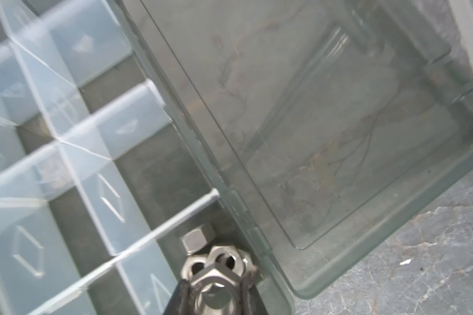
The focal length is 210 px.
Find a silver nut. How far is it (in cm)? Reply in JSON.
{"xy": [199, 236], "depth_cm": 13.8}
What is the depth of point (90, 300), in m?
0.16
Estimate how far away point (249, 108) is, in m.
0.17
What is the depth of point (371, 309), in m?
0.15
